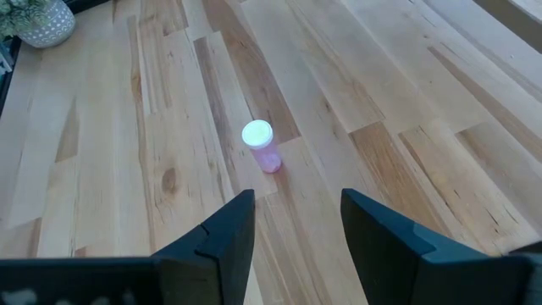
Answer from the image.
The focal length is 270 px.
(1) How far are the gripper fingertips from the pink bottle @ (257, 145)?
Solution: Right now, the pink bottle @ (257, 145) is 0.127 m from the gripper tips.
